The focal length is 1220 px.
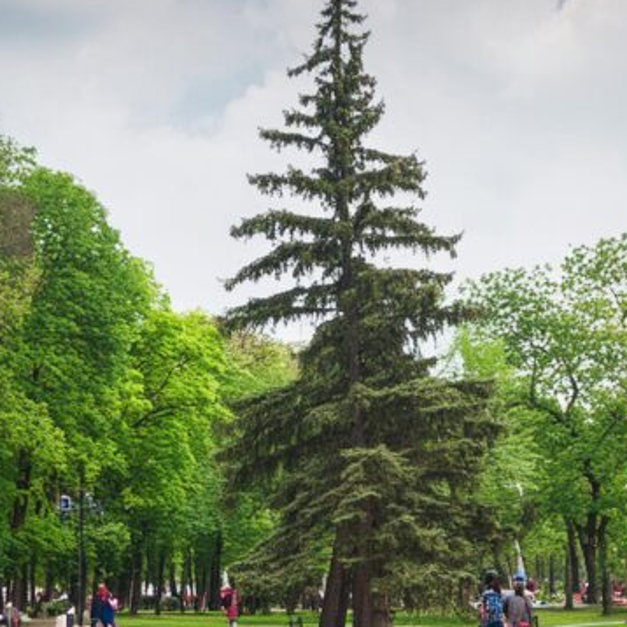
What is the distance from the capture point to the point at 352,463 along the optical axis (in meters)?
32.9

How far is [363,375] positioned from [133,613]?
2936cm

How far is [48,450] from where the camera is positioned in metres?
42.7

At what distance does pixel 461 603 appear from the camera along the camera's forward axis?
109 ft

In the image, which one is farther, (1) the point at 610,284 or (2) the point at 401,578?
(1) the point at 610,284

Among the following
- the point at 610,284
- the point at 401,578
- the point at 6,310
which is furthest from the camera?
the point at 610,284

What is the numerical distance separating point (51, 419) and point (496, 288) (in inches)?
915

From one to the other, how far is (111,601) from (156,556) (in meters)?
30.5

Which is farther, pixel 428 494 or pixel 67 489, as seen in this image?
pixel 67 489

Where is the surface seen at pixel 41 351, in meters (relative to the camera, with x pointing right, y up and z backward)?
(-9.89, -1.35, -44.44)

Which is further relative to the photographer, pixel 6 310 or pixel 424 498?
pixel 6 310

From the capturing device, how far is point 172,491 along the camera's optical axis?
5261 centimetres

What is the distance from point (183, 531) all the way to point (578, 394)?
19523mm

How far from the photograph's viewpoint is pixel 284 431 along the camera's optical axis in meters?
36.1

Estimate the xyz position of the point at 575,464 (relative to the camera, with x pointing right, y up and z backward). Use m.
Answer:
(11.45, -6.60, -53.96)

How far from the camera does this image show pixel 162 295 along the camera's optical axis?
196 feet

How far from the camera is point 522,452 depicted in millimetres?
50039

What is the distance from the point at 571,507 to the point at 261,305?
958 inches

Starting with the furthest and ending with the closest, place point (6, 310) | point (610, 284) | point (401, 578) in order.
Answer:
point (610, 284)
point (6, 310)
point (401, 578)

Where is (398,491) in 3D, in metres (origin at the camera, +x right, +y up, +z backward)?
(2.29, -4.77, -33.25)

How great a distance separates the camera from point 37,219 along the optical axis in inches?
1801

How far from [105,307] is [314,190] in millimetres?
13137

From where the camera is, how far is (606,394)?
51.4 meters
